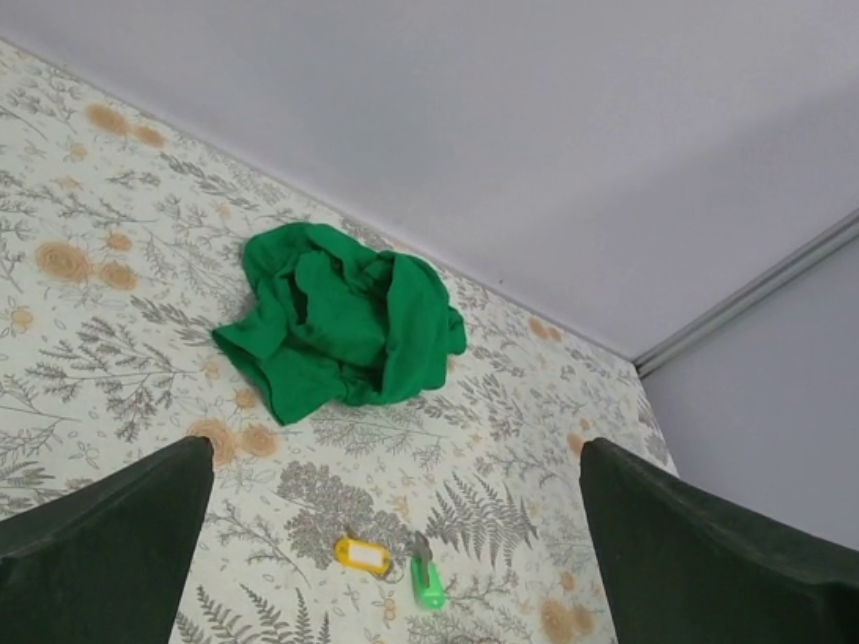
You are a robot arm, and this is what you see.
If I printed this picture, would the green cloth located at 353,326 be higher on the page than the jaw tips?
yes
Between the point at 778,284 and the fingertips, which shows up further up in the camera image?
the point at 778,284
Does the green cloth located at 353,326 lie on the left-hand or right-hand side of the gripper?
left
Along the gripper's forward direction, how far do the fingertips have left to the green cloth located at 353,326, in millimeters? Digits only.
304
